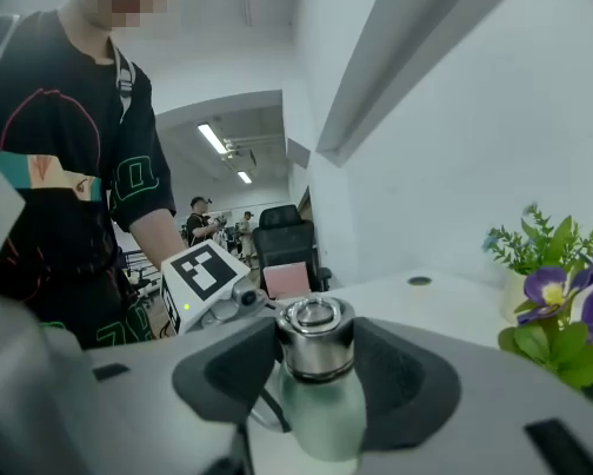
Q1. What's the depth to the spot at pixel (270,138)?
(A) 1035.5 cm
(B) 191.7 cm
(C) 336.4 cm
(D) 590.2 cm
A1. C

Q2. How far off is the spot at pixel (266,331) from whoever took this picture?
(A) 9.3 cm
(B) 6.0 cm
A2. A

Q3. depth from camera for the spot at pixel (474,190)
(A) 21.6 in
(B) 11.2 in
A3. B

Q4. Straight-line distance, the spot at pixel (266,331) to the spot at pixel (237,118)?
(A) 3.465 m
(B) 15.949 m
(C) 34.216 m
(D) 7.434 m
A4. A

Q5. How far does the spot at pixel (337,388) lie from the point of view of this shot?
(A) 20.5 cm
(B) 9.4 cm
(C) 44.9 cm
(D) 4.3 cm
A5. B

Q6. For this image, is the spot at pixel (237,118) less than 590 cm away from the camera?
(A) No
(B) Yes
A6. B

